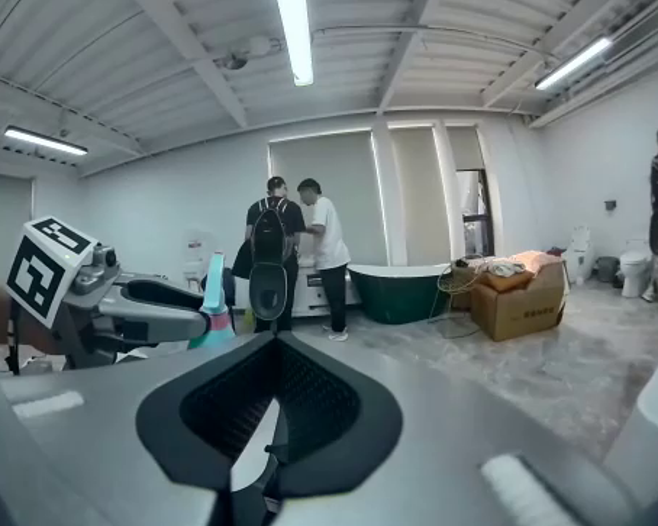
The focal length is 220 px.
* **the point at (393, 255) observed depth (metres):** 2.99
* **the point at (141, 290) camera distance (metres):** 0.17
* **nearest pick (the point at (439, 228), the point at (213, 44)):** point at (213, 44)
* **estimated depth of the point at (207, 257) (metres):** 2.81
* **distance between the point at (187, 138) and the point at (393, 255) (metres):** 3.40
